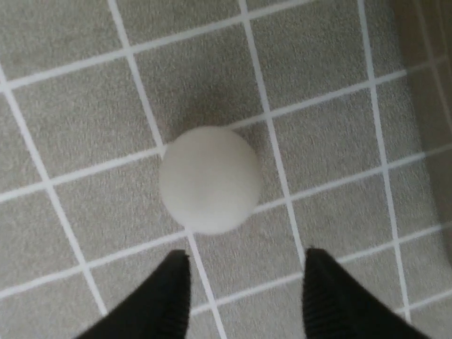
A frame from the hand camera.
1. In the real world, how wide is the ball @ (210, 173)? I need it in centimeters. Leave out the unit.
3.9
